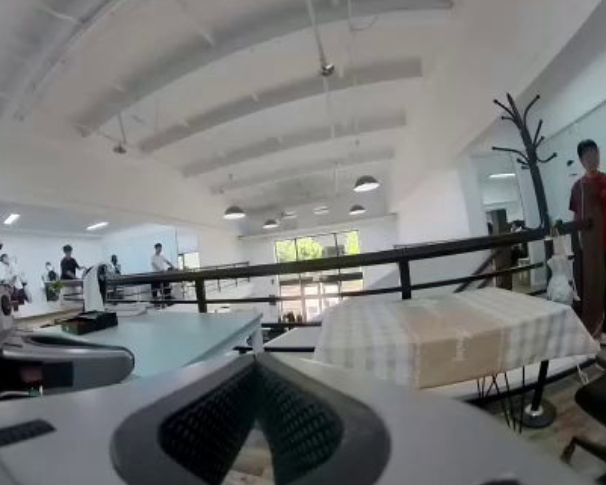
(1) What's the straight distance from the surface at (455, 308) over to the tablecloth located at (455, 336), in metres?
Solution: approx. 0.32 m
(2) How much distance separates the camera from the surface at (318, 154), in metres?
Solution: approx. 5.46 m
(3) How far does the surface at (440, 76) lie from the point of view of this shot, in metres?
Solution: approx. 2.88 m
